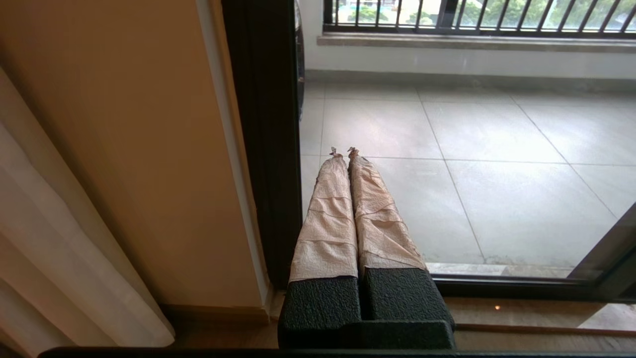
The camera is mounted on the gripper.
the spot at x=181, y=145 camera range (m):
0.434
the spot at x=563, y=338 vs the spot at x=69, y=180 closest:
spot at x=69, y=180
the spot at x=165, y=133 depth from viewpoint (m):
0.417
